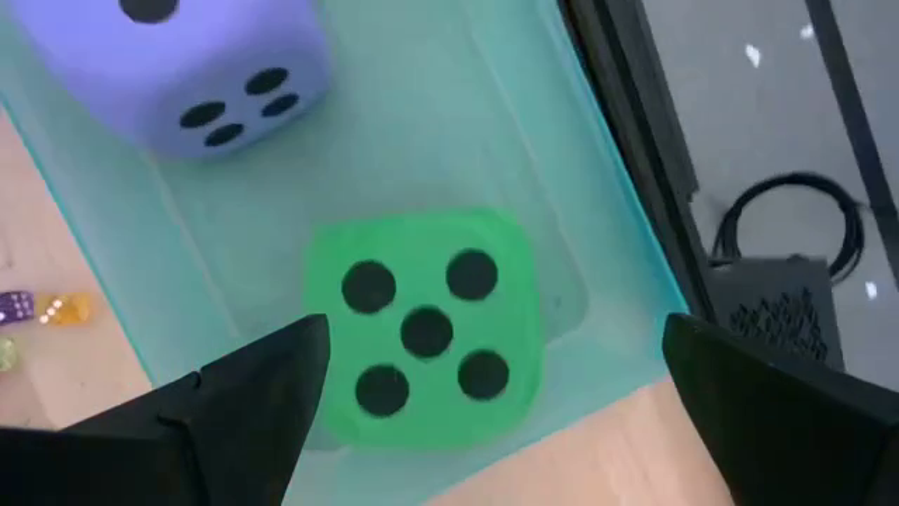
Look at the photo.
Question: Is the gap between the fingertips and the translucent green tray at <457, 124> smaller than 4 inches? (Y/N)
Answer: N.

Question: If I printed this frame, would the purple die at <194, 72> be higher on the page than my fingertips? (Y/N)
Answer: Y.

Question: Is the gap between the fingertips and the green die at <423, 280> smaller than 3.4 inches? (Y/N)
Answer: Y.

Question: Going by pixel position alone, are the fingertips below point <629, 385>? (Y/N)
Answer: N.

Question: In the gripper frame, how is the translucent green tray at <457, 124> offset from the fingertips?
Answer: Left 0.3 inches, up 1.5 inches and forward 5.4 inches.

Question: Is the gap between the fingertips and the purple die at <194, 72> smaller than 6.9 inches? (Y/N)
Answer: Y.

